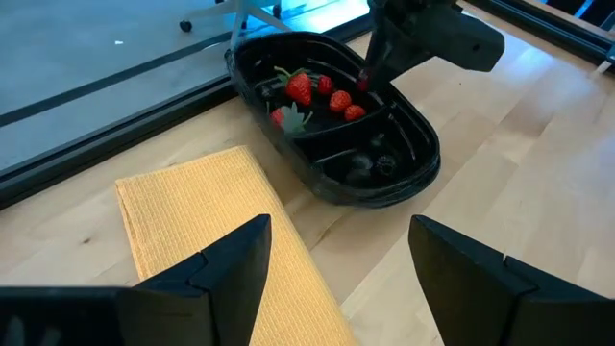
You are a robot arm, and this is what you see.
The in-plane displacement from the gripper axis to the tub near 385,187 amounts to 0.050 meters right and 0.039 meters down.
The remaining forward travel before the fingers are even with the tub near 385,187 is 0.137 meters.
